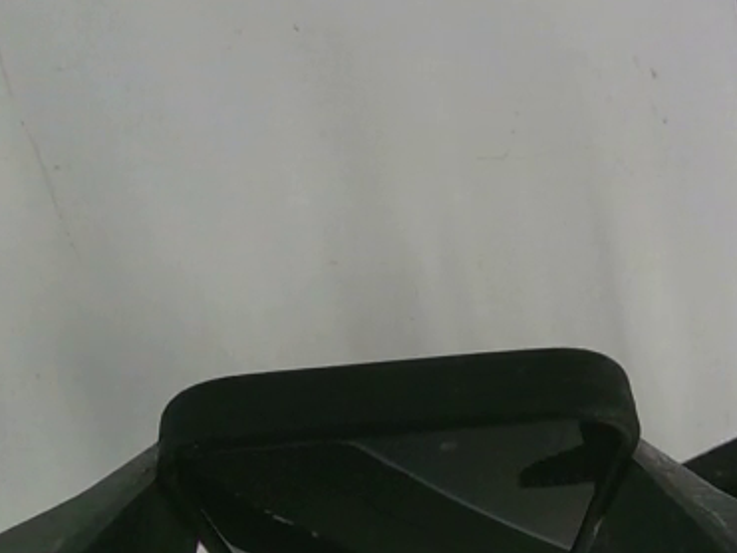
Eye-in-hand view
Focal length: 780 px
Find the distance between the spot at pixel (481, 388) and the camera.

Approx. 11.6cm

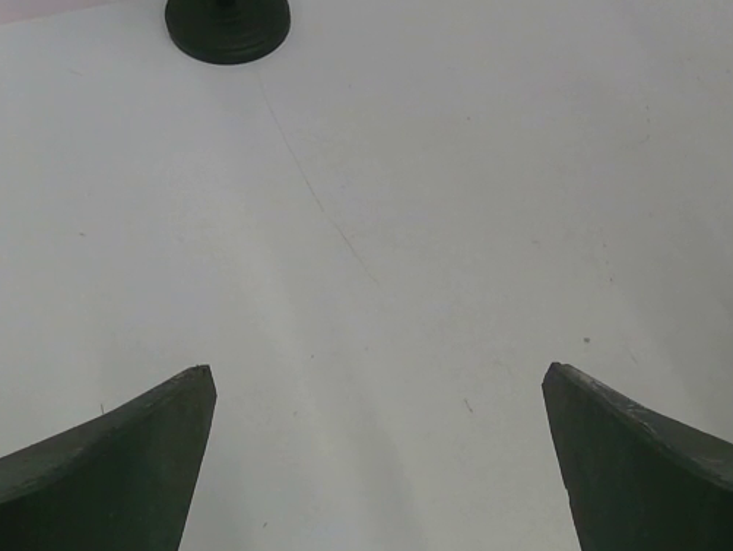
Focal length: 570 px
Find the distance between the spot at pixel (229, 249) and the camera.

Approx. 43.5cm

